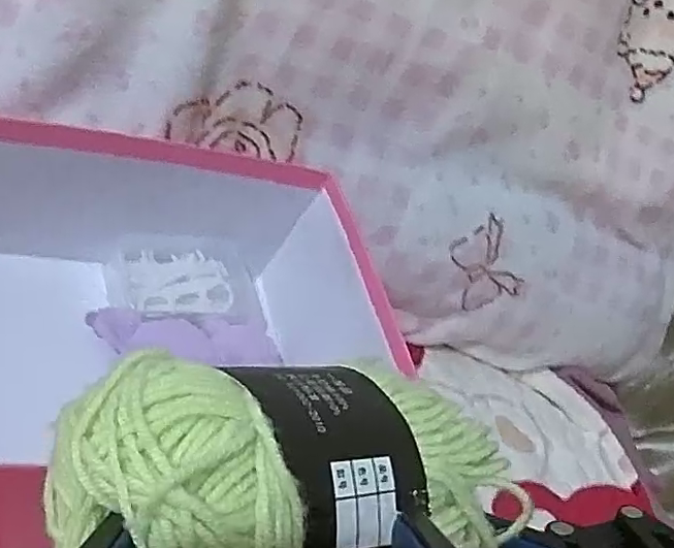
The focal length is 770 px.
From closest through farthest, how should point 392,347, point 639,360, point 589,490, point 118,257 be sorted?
1. point 392,347
2. point 118,257
3. point 589,490
4. point 639,360

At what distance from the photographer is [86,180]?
431 millimetres

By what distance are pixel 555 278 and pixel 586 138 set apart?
0.111 meters

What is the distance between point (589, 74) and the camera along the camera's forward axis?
541 millimetres

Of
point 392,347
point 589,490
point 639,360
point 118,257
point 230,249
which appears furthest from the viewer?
point 639,360

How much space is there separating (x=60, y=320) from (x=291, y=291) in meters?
0.156

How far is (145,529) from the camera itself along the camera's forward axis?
13.6cm

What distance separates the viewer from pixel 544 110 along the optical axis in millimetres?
539

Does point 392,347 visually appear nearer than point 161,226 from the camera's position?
Yes

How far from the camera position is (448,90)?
513mm

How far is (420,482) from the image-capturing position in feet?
0.563

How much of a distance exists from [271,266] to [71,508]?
15.97 inches

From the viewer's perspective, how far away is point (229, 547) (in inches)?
5.55

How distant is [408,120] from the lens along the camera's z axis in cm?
52.1

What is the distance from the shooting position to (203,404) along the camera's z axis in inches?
6.05

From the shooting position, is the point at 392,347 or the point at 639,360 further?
the point at 639,360

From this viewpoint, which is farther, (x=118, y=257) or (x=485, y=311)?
(x=485, y=311)

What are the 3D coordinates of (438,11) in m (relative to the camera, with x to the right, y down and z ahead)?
(0.067, -0.170, 0.481)

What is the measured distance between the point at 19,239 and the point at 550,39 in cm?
37.9

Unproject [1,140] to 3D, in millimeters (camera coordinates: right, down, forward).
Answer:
(-178, -75, 387)

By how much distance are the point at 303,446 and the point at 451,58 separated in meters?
0.396

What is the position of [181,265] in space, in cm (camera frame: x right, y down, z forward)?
(-10.0, -0.6, 49.5)

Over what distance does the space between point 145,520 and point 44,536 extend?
22.1 centimetres
